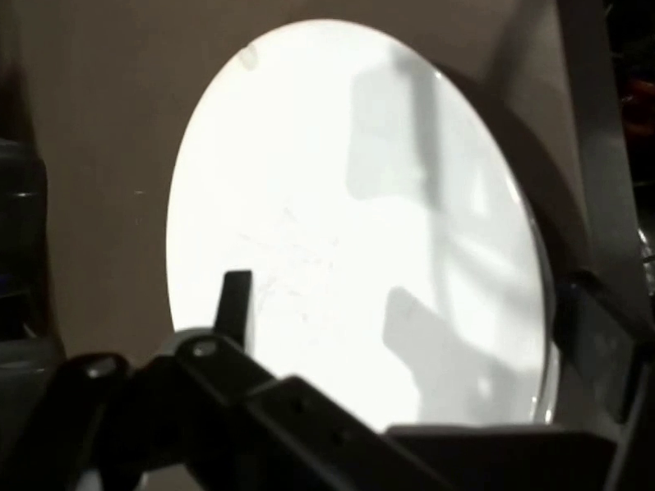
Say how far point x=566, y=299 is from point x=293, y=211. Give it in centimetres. around 12.1 centimeters
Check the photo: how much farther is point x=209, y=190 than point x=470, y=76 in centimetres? around 6.6 centimeters
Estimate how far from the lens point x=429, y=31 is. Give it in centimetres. around 22.8 centimeters
